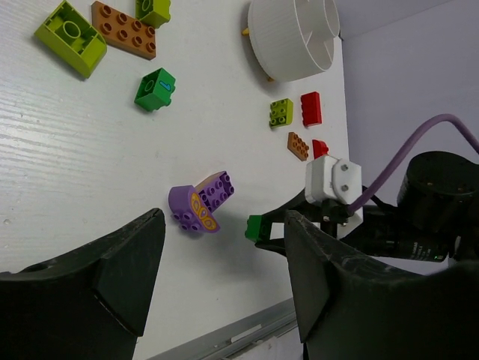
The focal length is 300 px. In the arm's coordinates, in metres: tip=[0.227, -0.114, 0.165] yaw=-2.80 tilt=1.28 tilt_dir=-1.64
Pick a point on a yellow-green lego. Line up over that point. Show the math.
Yellow-green lego: pixel (65, 31)
Going straight down, the gripper lands at: (78, 224)
Gap right in the image ≈ -0.038 m
Gap up in the image ≈ 0.145 m
Image right, in the arm's axes = (cos(yaw), sin(yaw)) = (cos(-2.80), sin(-2.80)) = (-0.942, -0.335)
Image up, in the arm's axes = (-sin(yaw), cos(yaw)) = (0.335, -0.942)
Move = gap right · image right + gap up · image up = -0.038 · (-0.942, -0.335) + 0.145 · (0.335, -0.942) = (0.084, -0.124) m
Target = tip + move = (0.227, -0.114) + (0.084, -0.124) = (0.311, -0.238) m
Length of the move = √(0.084² + (-0.124)²) = 0.150 m
Lined up already (within 0.02 m)? 0.150 ≥ 0.02, so no
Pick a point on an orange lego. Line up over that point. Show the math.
Orange lego: pixel (123, 33)
Going straight down, the gripper lands at: (78, 224)
Gap right in the image ≈ 0.015 m
Gap up in the image ≈ 0.180 m
Image right, in the arm's axes = (cos(yaw), sin(yaw)) = (cos(-2.80), sin(-2.80)) = (-0.942, -0.335)
Image up, in the arm's axes = (-sin(yaw), cos(yaw)) = (0.335, -0.942)
Move = gap right · image right + gap up · image up = 0.015 · (-0.942, -0.335) + 0.180 · (0.335, -0.942) = (0.046, -0.175) m
Target = tip + move = (0.227, -0.114) + (0.046, -0.175) = (0.273, -0.289) m
Length of the move = √(0.046² + (-0.175)²) = 0.181 m
Lined up already (within 0.02 m)? 0.181 ≥ 0.02, so no
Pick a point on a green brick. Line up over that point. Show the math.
Green brick: pixel (281, 108)
Going straight down, the gripper lands at: (78, 224)
Gap right in the image ≈ 0.294 m
Gap up in the image ≈ 0.203 m
Image right, in the arm's axes = (cos(yaw), sin(yaw)) = (cos(-2.80), sin(-2.80)) = (-0.942, -0.335)
Image up, in the arm's axes = (-sin(yaw), cos(yaw)) = (0.335, -0.942)
Move = gap right · image right + gap up · image up = 0.294 · (-0.942, -0.335) + 0.203 · (0.335, -0.942) = (-0.209, -0.290) m
Target = tip + move = (0.227, -0.114) + (-0.209, -0.290) = (0.018, -0.404) m
Length of the move = √((-0.209)² + (-0.290)²) = 0.357 m
Lined up already (within 0.02 m)? 0.357 ≥ 0.02, so no
